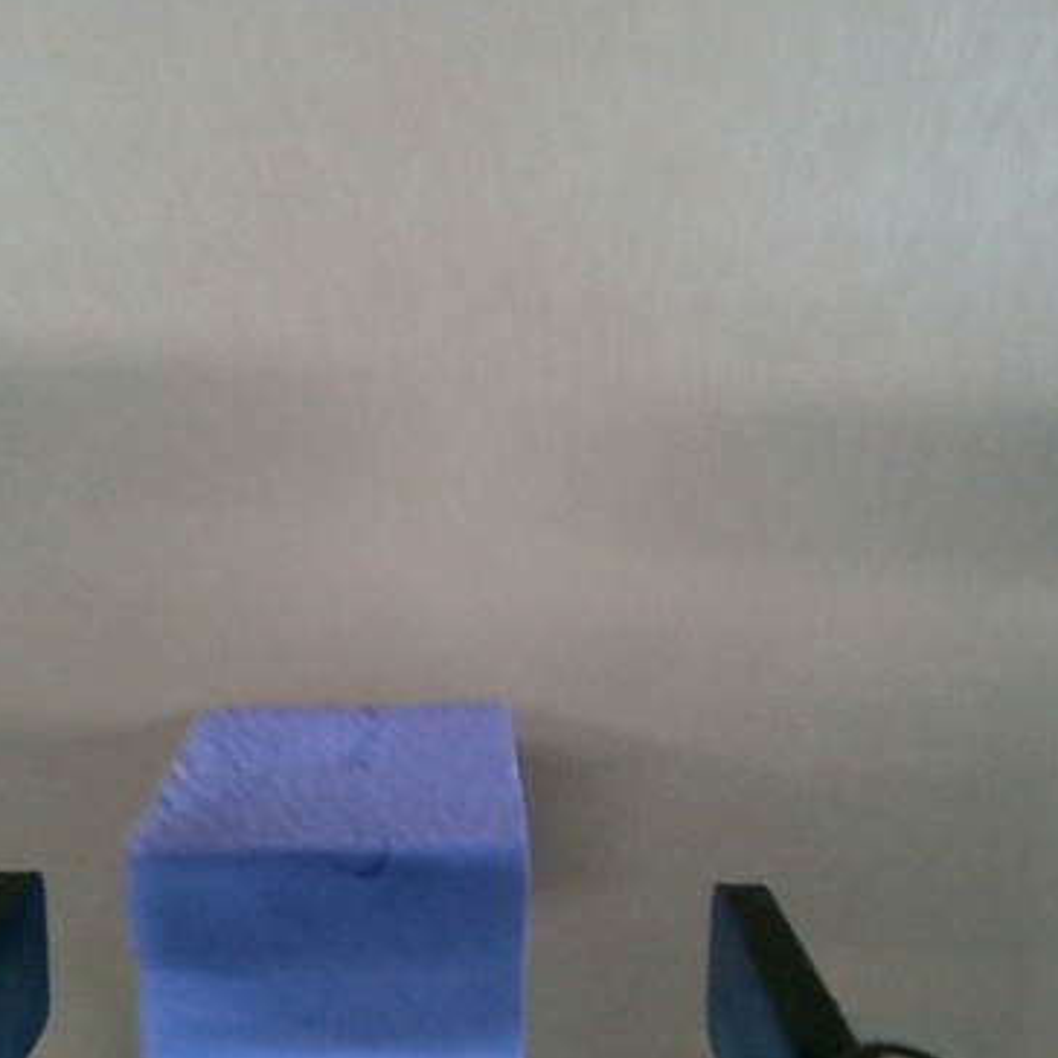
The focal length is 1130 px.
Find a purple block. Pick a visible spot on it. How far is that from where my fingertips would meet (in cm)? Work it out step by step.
Where the fingertips would meet: pixel (380, 938), depth: about 16.4 cm
Purple block: pixel (329, 855), depth: about 15.6 cm
Forward = object depth - fingertip depth = 15.6 - 16.4 = -0.8 cm
Right of the fingertips: about -0.6 cm
Down from the fingertips: about -1.5 cm
Distance = sqrt(forward^2 + right^2 + down^2) = sqrt((-0.8)^2 + (-0.6)^2 + (-1.5)^2) = 1.8 cm
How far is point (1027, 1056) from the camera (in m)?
0.23
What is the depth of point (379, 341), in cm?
20.2
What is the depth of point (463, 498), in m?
0.21
